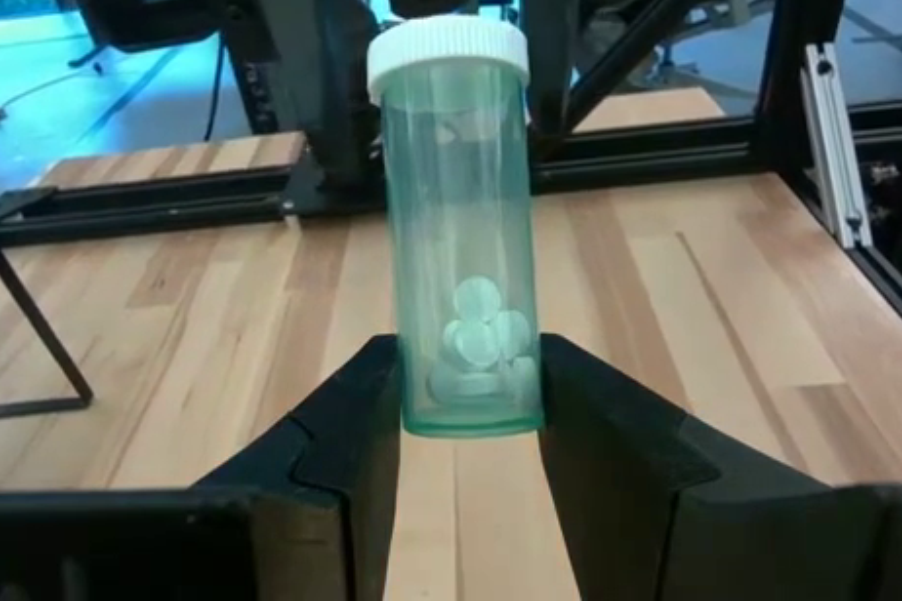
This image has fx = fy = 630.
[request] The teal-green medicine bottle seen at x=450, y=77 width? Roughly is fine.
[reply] approximately 2 centimeters
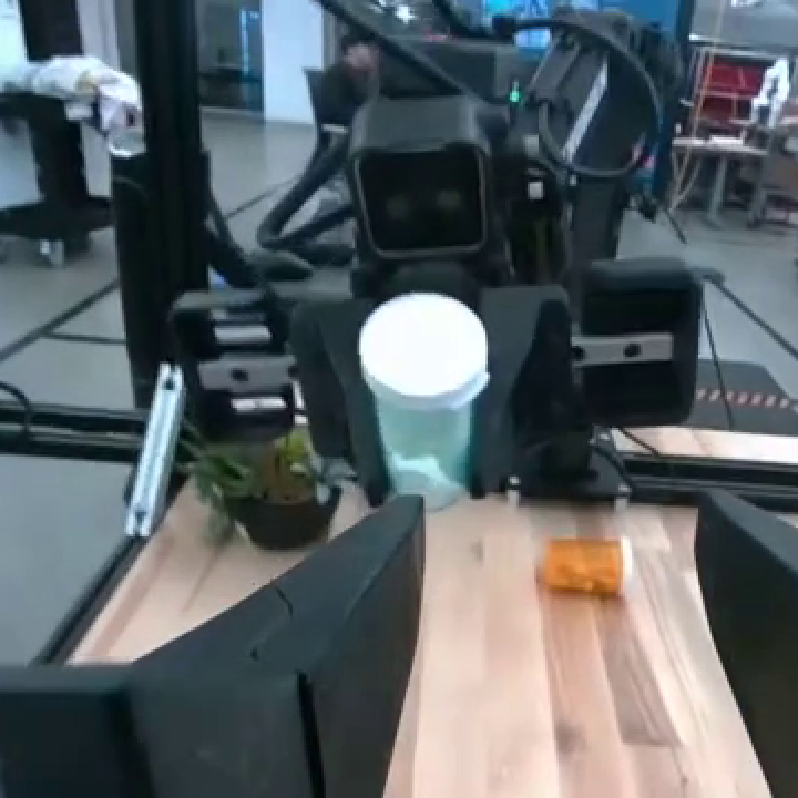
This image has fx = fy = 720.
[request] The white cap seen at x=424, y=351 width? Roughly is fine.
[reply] approximately 3 centimeters
